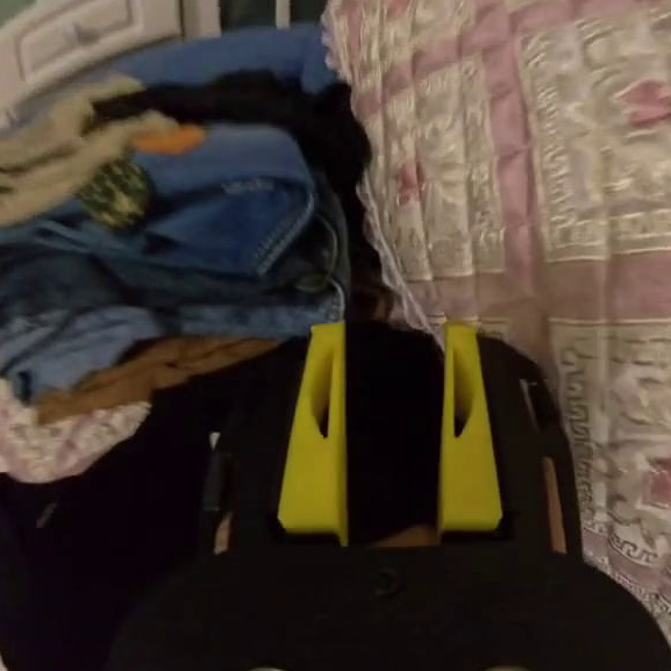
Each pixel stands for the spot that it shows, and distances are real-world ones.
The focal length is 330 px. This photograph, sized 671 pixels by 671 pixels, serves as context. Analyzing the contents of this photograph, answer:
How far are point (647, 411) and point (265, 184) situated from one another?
33.5cm

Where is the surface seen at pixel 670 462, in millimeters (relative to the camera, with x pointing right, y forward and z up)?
(194, 116, -79)

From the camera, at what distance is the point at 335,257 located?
328 mm

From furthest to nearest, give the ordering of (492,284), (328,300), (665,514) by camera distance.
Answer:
(328,300) → (492,284) → (665,514)

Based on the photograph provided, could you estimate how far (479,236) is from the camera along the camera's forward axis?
0.23 m

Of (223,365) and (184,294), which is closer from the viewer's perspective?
(184,294)

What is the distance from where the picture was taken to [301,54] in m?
0.41

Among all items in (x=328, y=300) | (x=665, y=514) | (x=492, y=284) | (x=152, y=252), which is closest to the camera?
(x=665, y=514)

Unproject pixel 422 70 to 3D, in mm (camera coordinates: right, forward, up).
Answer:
(71, 254, 263)

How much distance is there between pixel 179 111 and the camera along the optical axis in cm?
30.6

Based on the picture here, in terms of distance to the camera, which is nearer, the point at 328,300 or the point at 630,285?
the point at 630,285

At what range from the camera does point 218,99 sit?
1.059ft

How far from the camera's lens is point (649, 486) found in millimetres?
129

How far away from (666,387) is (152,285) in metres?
0.43

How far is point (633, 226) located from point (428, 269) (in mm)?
191

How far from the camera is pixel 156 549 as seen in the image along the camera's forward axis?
0.968 ft

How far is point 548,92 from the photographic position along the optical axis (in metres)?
0.16

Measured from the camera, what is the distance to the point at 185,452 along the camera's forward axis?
35.2 cm

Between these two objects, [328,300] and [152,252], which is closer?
[152,252]

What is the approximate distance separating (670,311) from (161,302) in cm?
43.9

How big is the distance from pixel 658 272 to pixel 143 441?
0.51 meters

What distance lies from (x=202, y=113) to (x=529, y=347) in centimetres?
40.1

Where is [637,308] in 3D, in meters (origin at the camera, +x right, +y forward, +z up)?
(0.168, 0.131, 0.016)
